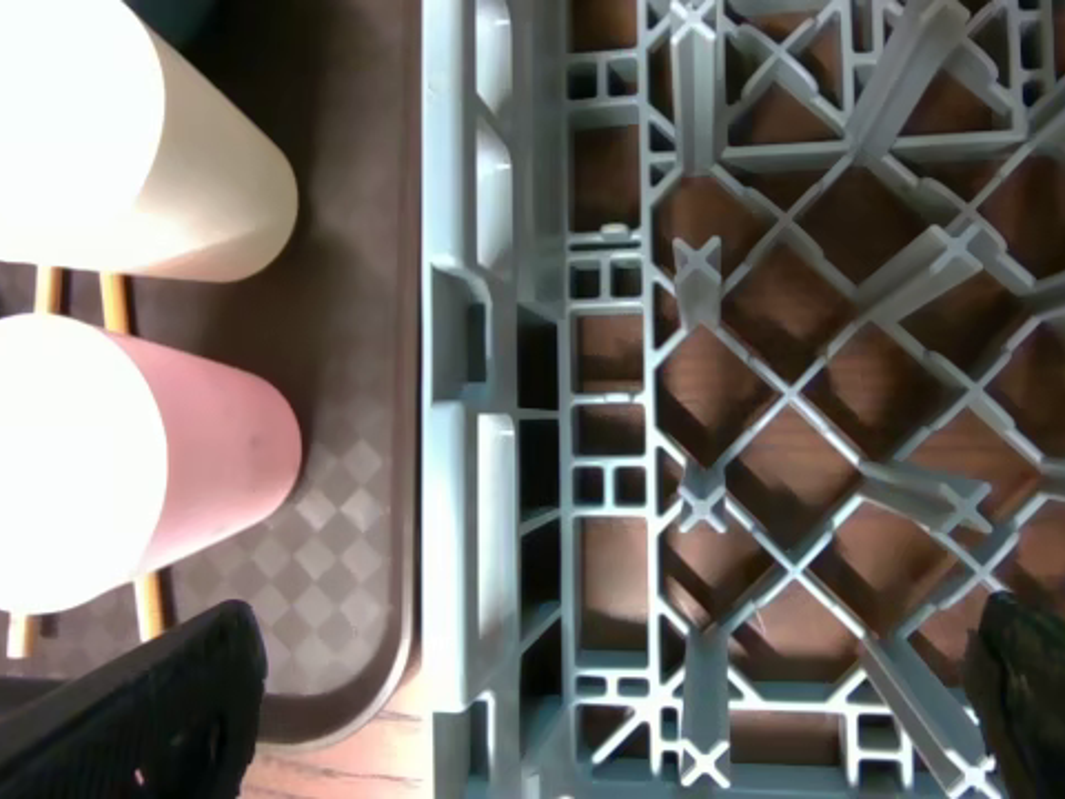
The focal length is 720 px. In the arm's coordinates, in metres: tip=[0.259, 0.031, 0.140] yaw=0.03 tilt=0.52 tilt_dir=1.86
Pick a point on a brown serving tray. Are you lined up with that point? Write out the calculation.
Brown serving tray: at (311, 63)
Where the gripper would land: (665, 537)
Gap right in the picture ≈ -0.132 m
Gap up in the picture ≈ 0.169 m
Picture right, in the arm's axes = (cos(yaw), sin(yaw)) = (cos(0.03), sin(0.03)) = (1.000, 0.030)
Picture up, in the arm's axes = (-sin(yaw), cos(yaw)) = (-0.030, 1.000)
Move = gap right · picture right + gap up · picture up = -0.132 · (1.000, 0.030) + 0.169 · (-0.030, 1.000) = (-0.137, 0.165) m
Goal = tip + move = (0.259, 0.031) + (-0.137, 0.165) = (0.122, 0.196) m
Distance to move = √((-0.137)² + 0.165²) = 0.214 m
Lined up (within 0.02 m)? 0.214 ≥ 0.02, so no
